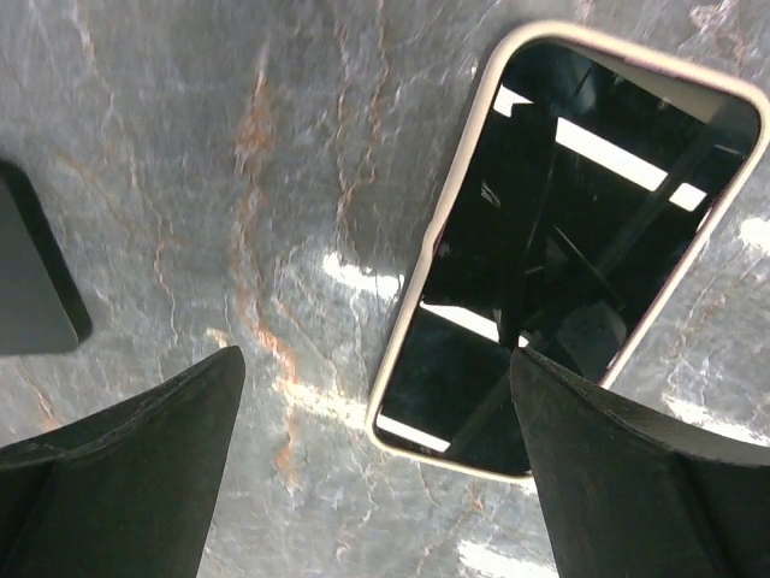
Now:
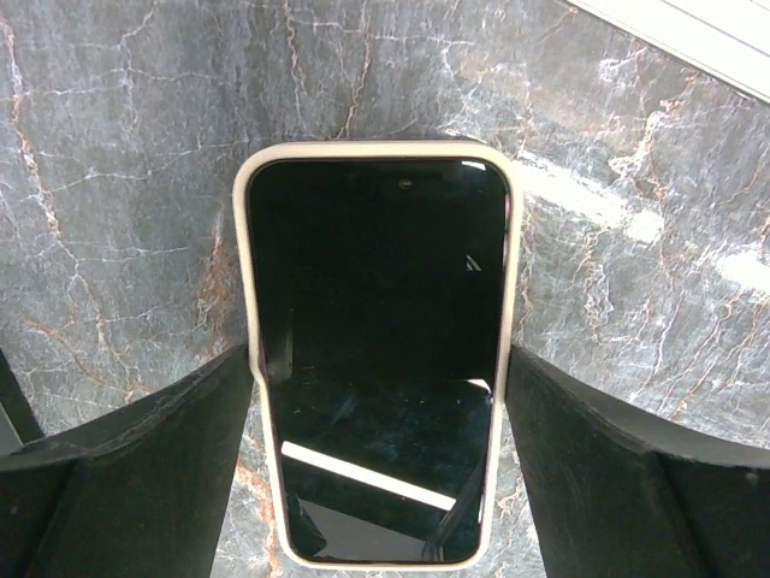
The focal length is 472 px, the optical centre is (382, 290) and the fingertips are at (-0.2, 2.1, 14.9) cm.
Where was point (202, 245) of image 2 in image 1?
[245, 82]
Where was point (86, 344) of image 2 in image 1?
[119, 189]
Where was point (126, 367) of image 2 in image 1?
[159, 217]
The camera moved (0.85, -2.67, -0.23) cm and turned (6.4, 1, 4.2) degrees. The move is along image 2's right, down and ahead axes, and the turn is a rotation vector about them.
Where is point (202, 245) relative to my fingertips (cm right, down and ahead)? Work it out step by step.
Same point in image 1: (245, 82)
Lens distortion: small
With the camera's turn undone = (245, 82) rotated by (-6.4, -1, -4.2) degrees = (229, 152)
Shift in y = 152 - 245 = -93 px
Pixels from centre = 152 - 290 = -138 px
Depth = (focal length * move down - pixels from centre * move ahead) / shift = (472 * (-2.67) - (-138) * (-0.23)) / (-93) = (-1260.24 - 31.74) / (-93) = -1291.98 / (-93) = 13.9 cm
Right of the camera = (x - centre x) * depth / focal length = (202 - 382) * 13.9 / 472 = -5.3 cm
Down from the camera = (y - centre y) * depth / focal length = (245 - 290) * 13.9 / 472 = -1.3 cm
Offset = (right, down, depth) - fingertips = (-5.3, -1.3, 13.9) - (-0.2, 2.1, 14.9) = (-5.1, -3.4, -1.0) cm
Would the fingertips close on that exact spot? no
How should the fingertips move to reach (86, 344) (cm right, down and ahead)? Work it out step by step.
Same point in image 1: (119, 189)
Lens distortion: small
With the camera's turn undone = (119, 189) rotated by (-6.4, -1, -4.2) degrees = (107, 262)
Shift in y = 262 - 344 = -82 px
Pixels from centre = 262 - 290 = -28 px
Depth = (focal length * move down - pixels from centre * move ahead) / shift = (472 * (-2.67) - (-28) * (-0.23)) / (-82) = (-1260.24 - 6.44) / (-82) = -1266.68 / (-82) = 15.4 cm
Right of the camera ≈ -9.8 cm
Down from the camera ≈ 1.8 cm
Offset = (right, down, depth) - fingertips = (-9.8, 1.8, 15.4) - (-0.2, 2.1, 14.9) = (-9.6, -0.3, 0.5) cm
Would the fingertips close on that exact spot? no
